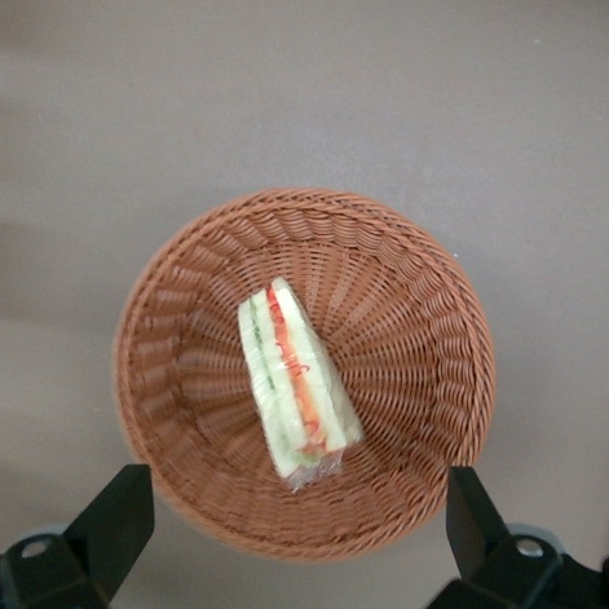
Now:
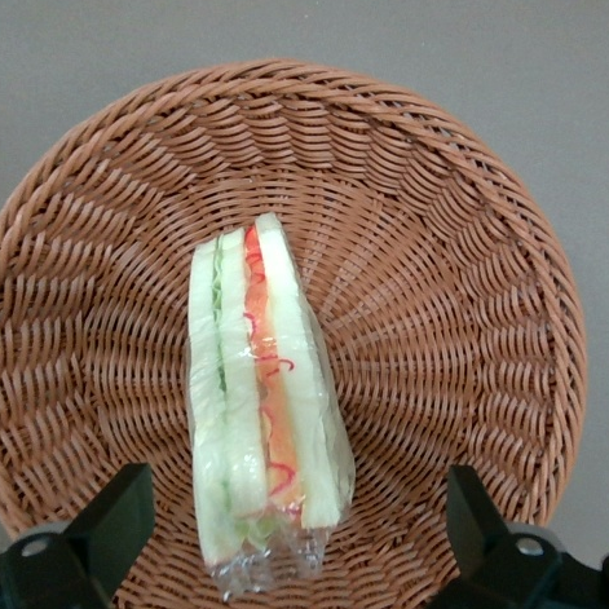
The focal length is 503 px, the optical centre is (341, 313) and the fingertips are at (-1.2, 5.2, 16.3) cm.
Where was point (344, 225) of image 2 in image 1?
[327, 273]
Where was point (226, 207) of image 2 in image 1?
[251, 276]
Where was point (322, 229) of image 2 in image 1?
[313, 278]
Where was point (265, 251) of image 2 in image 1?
[281, 302]
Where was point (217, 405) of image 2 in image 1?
[271, 397]
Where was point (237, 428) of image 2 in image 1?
[284, 407]
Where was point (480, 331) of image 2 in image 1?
[429, 322]
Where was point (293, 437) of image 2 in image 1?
[315, 406]
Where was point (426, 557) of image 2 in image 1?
[420, 471]
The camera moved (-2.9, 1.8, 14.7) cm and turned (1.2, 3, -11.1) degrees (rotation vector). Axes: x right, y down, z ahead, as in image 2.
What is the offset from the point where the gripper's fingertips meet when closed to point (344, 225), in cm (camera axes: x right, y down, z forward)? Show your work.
Match in image 1: (327, 273)
Lens distortion: small
Corrected for the turn = (327, 273) rotated by (-1.2, -3, 11.1) degrees = (308, 279)
Shift in y = 279 - 225 = 54 px
Pixels from centre = 279 - 313 = -34 px
Depth = (focal length * move down - pixels from centre * move ahead) / shift = (503 * 1.8 - (-34) * 14.7) / 54 = (905.4 - (-499.8)) / 54 = 1405.2 / 54 = 26.0 cm
Right of the camera = (x - centre x) * depth / focal length = (344 - 341) * 26.0 / 503 = 0.2 cm
Down from the camera = (y - centre y) * depth / focal length = (225 - 313) * 26.0 / 503 = -4.5 cm
Offset = (right, down, depth) - fingertips = (0.2, -4.5, 26.0) - (-1.2, 5.2, 16.3) = (1.4, -9.7, 9.7) cm
Between the fingers? no
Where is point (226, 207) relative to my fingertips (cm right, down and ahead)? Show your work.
Match in image 1: (251, 276)
Lens distortion: small
Corrected for the turn = (251, 276) rotated by (-1.2, -3, 11.1) degrees = (232, 267)
Shift in y = 267 - 207 = 60 px
Pixels from centre = 267 - 313 = -46 px
Depth = (focal length * move down - pixels from centre * move ahead) / shift = (503 * 1.8 - (-46) * 14.7) / 60 = (905.4 - (-676.2)) / 60 = 1581.6 / 60 = 26.4 cm
Right of the camera = (x - centre x) * depth / focal length = (226 - 341) * 26.4 / 503 = -6.0 cm
Down from the camera = (y - centre y) * depth / focal length = (207 - 313) * 26.4 / 503 = -5.6 cm
Offset = (right, down, depth) - fingertips = (-6.0, -5.6, 26.4) - (-1.2, 5.2, 16.3) = (-4.8, -10.8, 10.1) cm
Between the fingers? no
